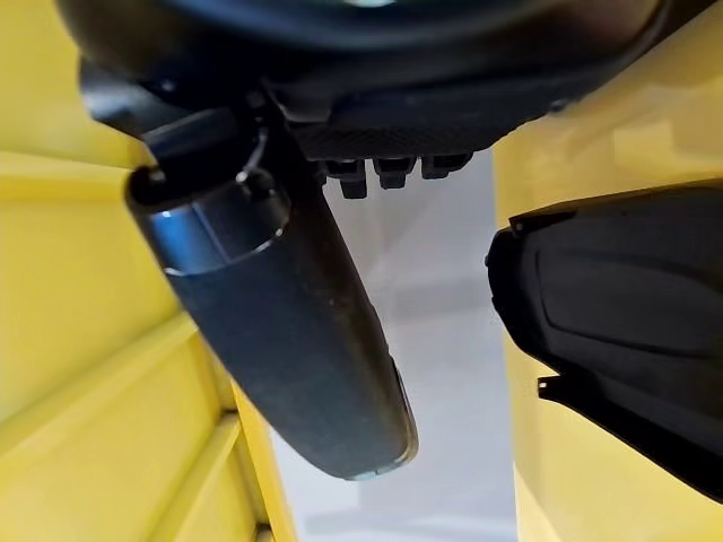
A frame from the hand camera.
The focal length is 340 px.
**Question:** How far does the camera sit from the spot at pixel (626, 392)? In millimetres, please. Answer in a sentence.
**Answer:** The distance between the lens and the spot at pixel (626, 392) is 78 mm.

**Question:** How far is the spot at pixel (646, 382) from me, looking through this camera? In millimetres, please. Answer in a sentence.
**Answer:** The spot at pixel (646, 382) appears at a camera distance of 74 mm.

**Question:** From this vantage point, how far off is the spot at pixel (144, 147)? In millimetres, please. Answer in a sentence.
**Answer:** The image puts the spot at pixel (144, 147) at a depth of 130 mm.

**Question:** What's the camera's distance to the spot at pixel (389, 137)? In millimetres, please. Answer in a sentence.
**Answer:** Relative to the camera, the spot at pixel (389, 137) sits at a depth of 67 mm.

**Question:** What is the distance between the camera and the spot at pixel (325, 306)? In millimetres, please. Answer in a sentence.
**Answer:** The distance between the lens and the spot at pixel (325, 306) is 60 mm.

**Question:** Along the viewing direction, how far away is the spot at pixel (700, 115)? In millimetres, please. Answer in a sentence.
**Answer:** The spot at pixel (700, 115) appears at a camera distance of 63 mm.

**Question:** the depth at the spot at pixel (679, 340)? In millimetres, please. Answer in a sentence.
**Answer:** The camera sees the spot at pixel (679, 340) at a depth of 68 mm.

